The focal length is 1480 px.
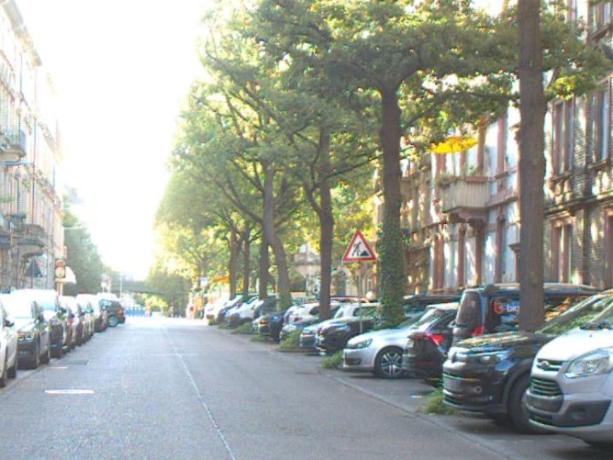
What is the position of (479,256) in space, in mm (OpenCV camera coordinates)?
(6509, 967, 56788)

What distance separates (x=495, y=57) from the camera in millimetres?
29058

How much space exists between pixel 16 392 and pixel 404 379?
9.09 m

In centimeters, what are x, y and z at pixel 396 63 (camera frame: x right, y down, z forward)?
(172, -304, 2893)

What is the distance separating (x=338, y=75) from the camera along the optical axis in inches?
1222

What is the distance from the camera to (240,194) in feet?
240

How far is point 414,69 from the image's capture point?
30746 millimetres

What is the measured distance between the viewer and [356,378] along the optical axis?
28939 mm

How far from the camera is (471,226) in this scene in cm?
5774

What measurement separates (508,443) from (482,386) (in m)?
1.46

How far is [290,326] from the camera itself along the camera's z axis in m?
47.4

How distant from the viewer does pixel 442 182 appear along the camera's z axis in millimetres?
56443

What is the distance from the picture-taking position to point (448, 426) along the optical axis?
61.4ft

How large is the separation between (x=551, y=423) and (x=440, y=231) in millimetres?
48055

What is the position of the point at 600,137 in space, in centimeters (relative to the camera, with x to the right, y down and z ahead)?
(814, -243, 4211)
